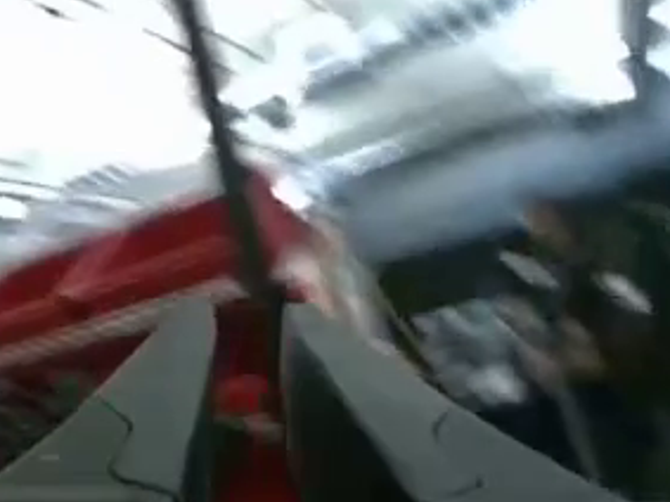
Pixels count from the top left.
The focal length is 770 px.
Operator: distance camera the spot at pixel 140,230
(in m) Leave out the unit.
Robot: 2.148
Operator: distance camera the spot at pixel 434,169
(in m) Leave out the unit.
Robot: 4.728
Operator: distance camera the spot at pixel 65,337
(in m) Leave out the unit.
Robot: 2.110
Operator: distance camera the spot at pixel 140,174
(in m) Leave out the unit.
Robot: 3.954
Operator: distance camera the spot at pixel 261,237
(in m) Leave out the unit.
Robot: 0.889
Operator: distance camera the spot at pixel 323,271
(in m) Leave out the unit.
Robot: 2.288
